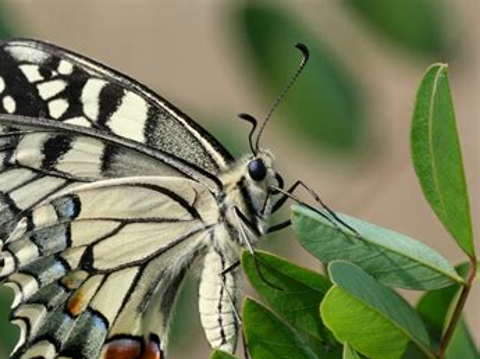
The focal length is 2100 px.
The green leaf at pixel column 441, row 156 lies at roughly 0.22 metres from the camera.
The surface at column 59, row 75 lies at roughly 0.28 metres from the camera.
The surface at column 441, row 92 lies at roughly 0.22 metres from the camera.
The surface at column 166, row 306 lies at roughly 0.29 metres from the camera.
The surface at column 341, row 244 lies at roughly 0.22 metres from the camera.
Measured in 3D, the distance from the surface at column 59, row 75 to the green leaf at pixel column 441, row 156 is 0.08 metres.
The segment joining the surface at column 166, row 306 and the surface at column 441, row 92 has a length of 0.08 metres.
